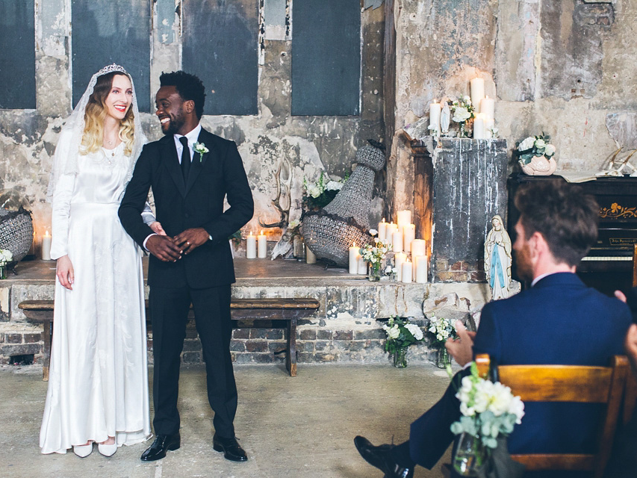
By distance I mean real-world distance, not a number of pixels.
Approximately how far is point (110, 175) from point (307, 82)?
3.66m

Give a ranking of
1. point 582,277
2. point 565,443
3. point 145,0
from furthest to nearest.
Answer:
point 145,0 → point 582,277 → point 565,443

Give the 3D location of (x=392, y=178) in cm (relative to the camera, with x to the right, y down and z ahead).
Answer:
(66, -54, 605)

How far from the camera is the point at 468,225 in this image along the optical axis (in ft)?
17.4

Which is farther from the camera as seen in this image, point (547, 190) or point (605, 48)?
point (605, 48)

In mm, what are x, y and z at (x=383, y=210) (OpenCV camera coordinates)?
(627, -270, 6520)

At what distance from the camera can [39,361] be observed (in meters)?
5.06

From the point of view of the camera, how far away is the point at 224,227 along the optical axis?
3.27 meters

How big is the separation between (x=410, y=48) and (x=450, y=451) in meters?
3.32

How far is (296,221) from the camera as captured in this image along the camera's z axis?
659cm

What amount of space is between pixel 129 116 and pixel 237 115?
10.9 ft

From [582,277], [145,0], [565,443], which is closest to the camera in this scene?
[565,443]

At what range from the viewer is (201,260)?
10.8 ft

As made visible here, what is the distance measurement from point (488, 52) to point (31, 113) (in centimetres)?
428

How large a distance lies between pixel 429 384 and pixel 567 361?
9.27 feet

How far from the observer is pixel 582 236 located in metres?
1.99

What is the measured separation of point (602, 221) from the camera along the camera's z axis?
18.4 ft

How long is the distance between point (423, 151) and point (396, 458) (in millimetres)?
3260

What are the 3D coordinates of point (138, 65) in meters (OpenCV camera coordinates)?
(-1.74, -1.68, 6.55)

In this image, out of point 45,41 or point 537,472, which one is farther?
point 45,41

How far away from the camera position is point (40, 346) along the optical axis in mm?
5034

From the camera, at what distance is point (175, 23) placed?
259 inches

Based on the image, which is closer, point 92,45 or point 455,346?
point 455,346
